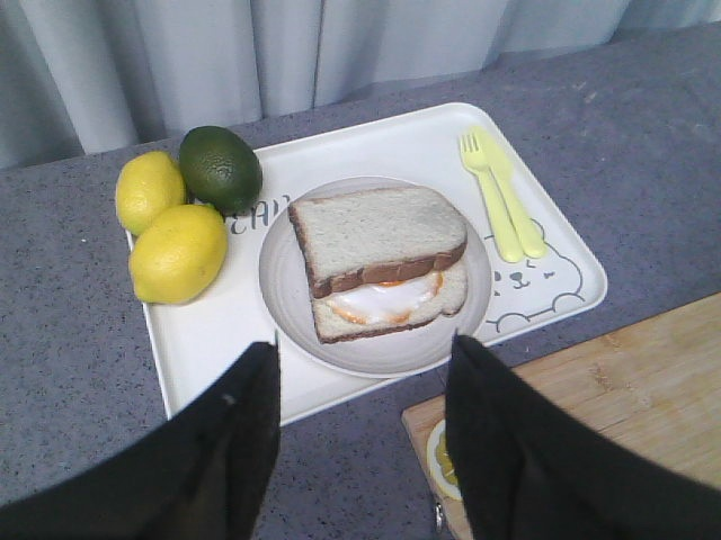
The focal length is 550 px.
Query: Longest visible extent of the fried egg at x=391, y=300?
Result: Approx. 3.4 in
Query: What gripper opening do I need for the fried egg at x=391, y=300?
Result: Approx. 1.3 in
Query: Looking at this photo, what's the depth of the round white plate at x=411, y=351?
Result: Approx. 17.5 in
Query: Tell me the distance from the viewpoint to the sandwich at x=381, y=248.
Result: Approx. 17.2 in
